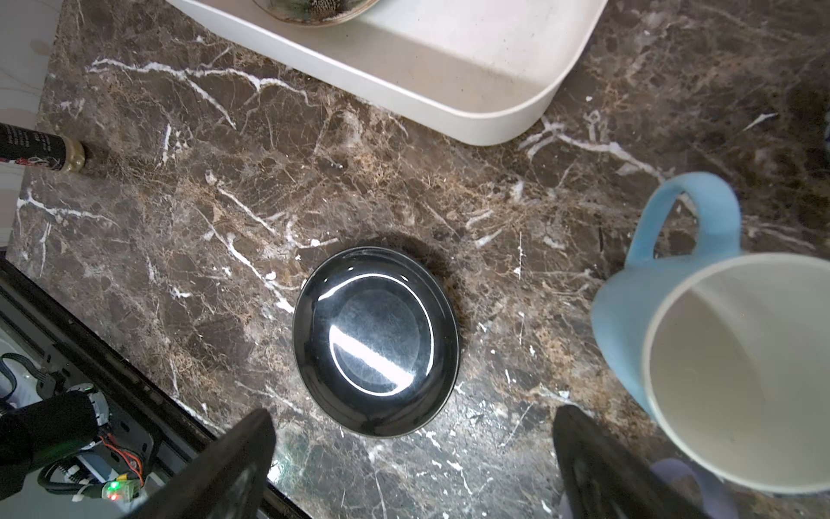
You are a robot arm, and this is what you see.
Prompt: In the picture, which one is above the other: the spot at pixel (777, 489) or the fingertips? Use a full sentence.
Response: The fingertips appear above the spot at pixel (777, 489) in the picture.

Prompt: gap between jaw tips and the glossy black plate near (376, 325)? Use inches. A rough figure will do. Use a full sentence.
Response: The Euclidean distance from the gripper fingertips to the glossy black plate near (376, 325) is 7 in.

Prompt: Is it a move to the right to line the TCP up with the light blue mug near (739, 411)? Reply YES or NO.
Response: YES

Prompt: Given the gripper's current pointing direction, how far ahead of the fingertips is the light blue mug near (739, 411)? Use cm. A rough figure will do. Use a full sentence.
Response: To be level with the light blue mug near (739, 411), the gripper must still advance 3 cm.

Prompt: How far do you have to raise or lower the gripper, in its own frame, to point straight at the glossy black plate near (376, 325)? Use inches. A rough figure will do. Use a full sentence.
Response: For the arm to point straight at the glossy black plate near (376, 325), its up/down shift in the gripper's own frame is 3 in down.

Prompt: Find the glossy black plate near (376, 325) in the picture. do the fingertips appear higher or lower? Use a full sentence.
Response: In the picture, the fingertips appear lower than the glossy black plate near (376, 325).

